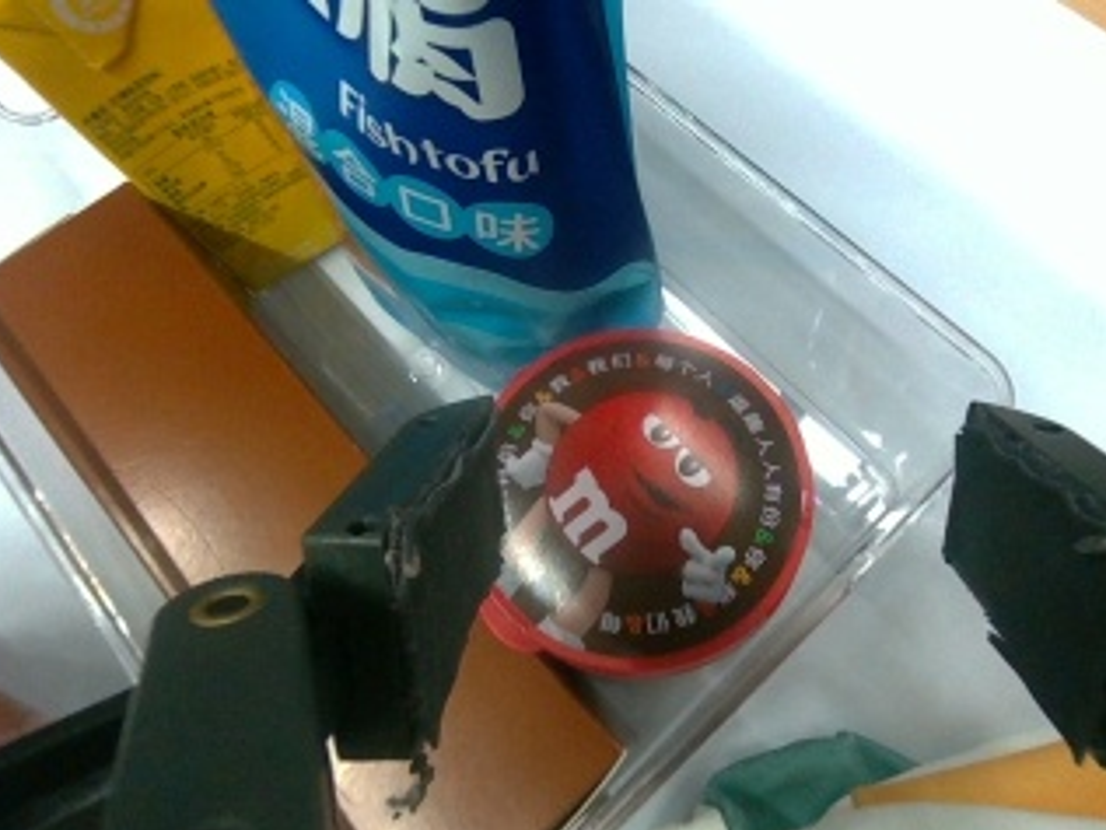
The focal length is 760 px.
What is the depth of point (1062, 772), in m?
0.155
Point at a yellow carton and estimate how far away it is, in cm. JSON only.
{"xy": [127, 61], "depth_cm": 16.5}
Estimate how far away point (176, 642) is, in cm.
6.1
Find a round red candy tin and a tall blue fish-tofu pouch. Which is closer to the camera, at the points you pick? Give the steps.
Round red candy tin: pixel (652, 464), depth ≈ 14.5 cm
Tall blue fish-tofu pouch: pixel (453, 106), depth ≈ 10.6 cm
Compare the depths: 10.6 < 14.5
Closer to the camera: tall blue fish-tofu pouch
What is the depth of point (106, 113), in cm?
17.0
